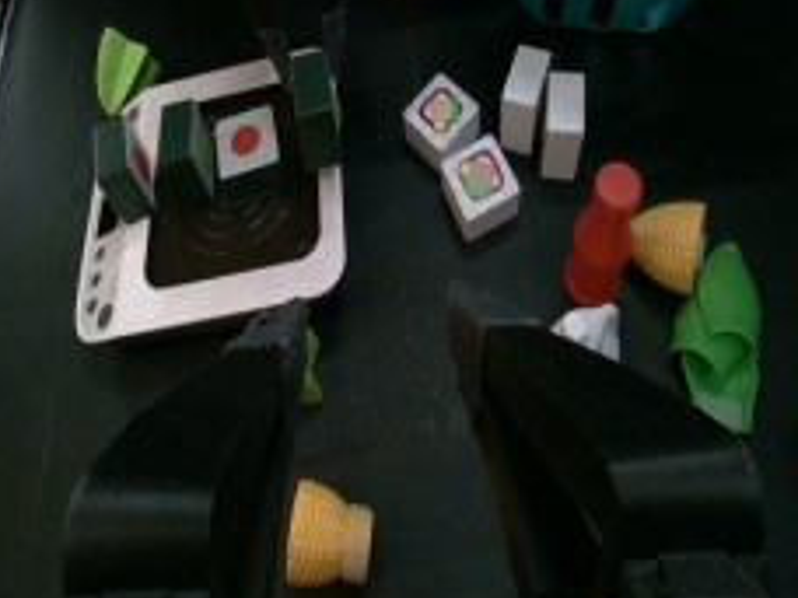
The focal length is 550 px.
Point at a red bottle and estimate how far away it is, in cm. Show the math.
Position in the image: (600, 253)
Edge pixels: (575, 227), (629, 240)
Apparent size = √((629 - 575)² + (240 - 227)²) = 56 px
Real size ≈ 2.7 cm
Depth = focal length · real size / apparent size = 550 · 2.7 / 56 = 26.5 cm
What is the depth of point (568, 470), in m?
0.073
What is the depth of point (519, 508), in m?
0.090
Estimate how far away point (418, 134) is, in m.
0.373
